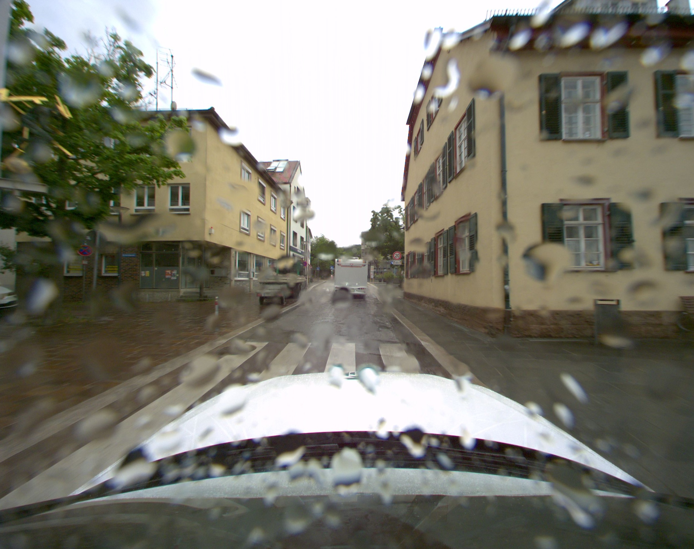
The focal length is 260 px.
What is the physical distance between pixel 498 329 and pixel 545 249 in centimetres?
212

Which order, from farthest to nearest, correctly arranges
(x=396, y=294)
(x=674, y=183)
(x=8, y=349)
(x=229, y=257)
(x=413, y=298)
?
(x=396, y=294) → (x=229, y=257) → (x=413, y=298) → (x=674, y=183) → (x=8, y=349)

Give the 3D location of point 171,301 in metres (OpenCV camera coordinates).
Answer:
(-10.23, 1.58, 14.76)

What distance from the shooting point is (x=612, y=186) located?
613cm

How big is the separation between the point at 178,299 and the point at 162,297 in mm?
1217

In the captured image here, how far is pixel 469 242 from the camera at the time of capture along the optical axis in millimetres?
7222

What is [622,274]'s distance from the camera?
6.01 meters

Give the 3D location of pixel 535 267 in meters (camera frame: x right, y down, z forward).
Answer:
(4.31, -0.14, 6.11)

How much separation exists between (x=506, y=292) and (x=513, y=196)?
2263mm

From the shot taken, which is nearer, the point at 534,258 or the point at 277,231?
the point at 534,258

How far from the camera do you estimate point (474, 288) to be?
6986 millimetres

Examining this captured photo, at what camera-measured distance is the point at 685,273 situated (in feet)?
19.5

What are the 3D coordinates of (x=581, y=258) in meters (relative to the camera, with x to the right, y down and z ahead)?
(5.46, -0.34, 6.17)

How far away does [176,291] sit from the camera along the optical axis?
14.8 meters

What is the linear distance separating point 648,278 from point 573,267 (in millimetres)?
1603

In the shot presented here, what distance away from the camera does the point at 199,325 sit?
7.03 m

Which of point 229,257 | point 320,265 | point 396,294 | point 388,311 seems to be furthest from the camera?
point 320,265

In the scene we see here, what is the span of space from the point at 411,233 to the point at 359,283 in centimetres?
461

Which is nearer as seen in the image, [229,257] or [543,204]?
[543,204]

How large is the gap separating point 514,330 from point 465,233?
315cm

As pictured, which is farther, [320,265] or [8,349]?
[320,265]

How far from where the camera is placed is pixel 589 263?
618 cm

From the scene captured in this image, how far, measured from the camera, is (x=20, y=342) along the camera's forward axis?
5.18 m
